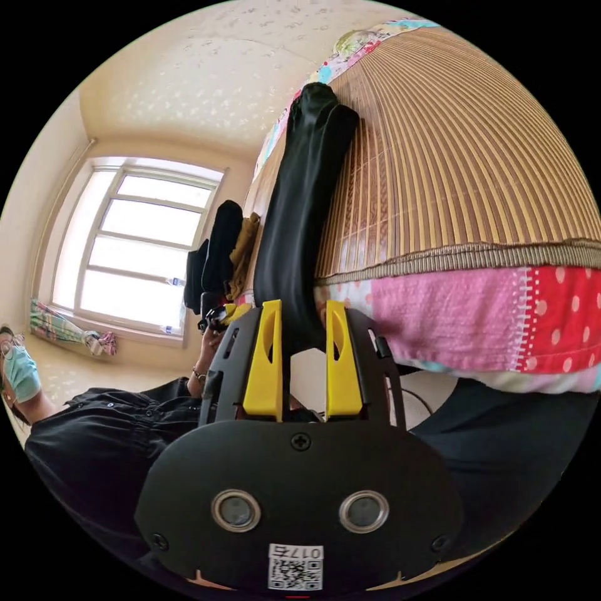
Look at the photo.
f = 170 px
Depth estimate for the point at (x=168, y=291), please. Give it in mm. 1369 mm
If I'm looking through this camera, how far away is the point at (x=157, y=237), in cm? 126.2 cm
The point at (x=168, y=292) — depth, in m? 1.370 m
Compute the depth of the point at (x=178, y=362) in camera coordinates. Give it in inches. 54.2 in
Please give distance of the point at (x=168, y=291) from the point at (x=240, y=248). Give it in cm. 133.6 cm
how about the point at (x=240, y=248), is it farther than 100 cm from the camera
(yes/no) no
